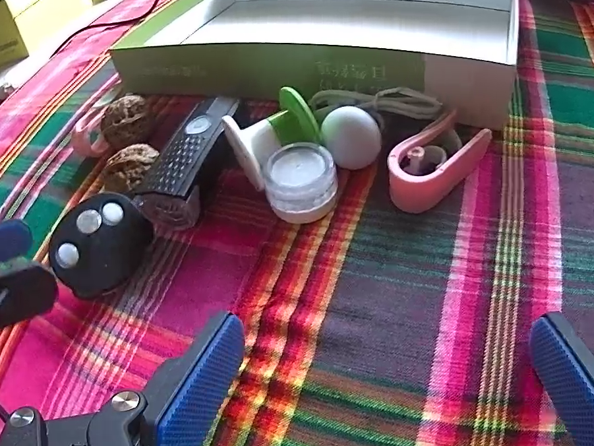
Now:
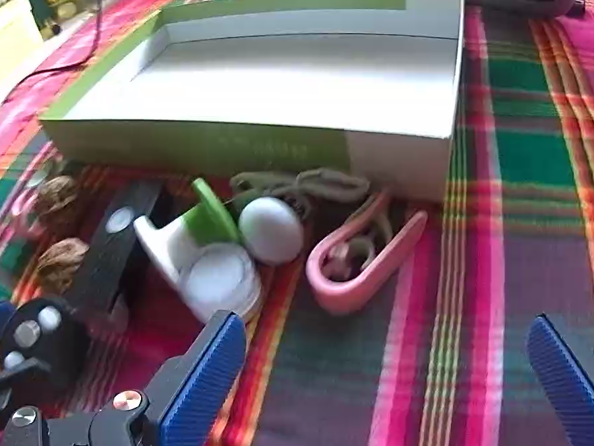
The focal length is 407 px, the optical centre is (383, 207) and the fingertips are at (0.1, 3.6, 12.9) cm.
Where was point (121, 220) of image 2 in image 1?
[199, 126]
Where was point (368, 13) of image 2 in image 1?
out of view
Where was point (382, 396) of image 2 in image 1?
[452, 283]
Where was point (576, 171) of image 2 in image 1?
out of view
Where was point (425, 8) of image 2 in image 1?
out of view
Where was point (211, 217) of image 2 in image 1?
[297, 117]
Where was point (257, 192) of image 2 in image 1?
[336, 106]
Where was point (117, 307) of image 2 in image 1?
[191, 198]
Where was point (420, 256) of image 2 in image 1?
[484, 171]
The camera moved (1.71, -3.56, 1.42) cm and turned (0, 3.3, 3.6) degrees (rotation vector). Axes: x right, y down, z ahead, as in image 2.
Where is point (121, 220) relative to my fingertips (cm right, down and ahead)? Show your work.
Same point in image 1: (199, 126)
Lens distortion: too large to triangulate
Depth ≈ 14.2 cm
Right of the camera ≈ -10.8 cm
Down from the camera ≈ 0.5 cm
From the fingertips = (right, down, depth) − fingertips = (-10.8, 0.5, 14.2) − (0.1, 3.6, 12.9) = (-10.9, -3.1, 1.3) cm
Between the fingers? no
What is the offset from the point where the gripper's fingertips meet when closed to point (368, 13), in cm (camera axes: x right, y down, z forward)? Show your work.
Same point in image 1: out of view, so can't triangulate
Depth ≈ 24.9 cm
Right of the camera ≈ -1.0 cm
Down from the camera ≈ -12.9 cm
From the fingertips = (right, down, depth) − fingertips = (-1.0, -12.9, 24.9) − (0.1, 3.6, 12.9) = (-1.1, -16.5, 12.0) cm
Between the fingers? no
